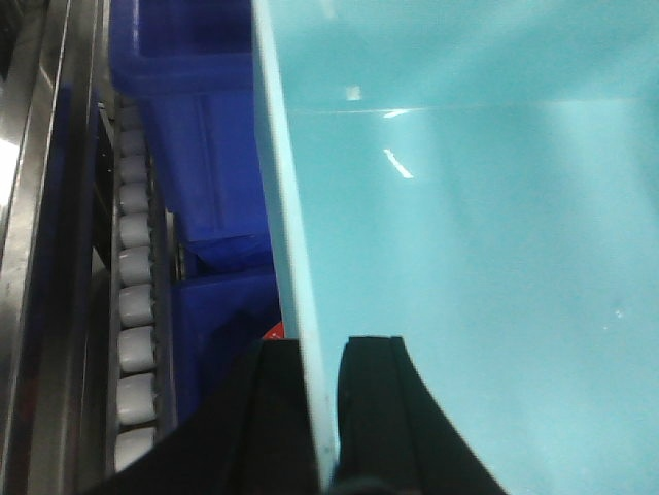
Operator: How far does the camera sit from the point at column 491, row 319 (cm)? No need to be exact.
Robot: 22 cm
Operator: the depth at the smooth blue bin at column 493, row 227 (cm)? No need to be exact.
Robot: 23 cm
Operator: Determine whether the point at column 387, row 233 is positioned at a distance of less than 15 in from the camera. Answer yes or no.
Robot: Yes
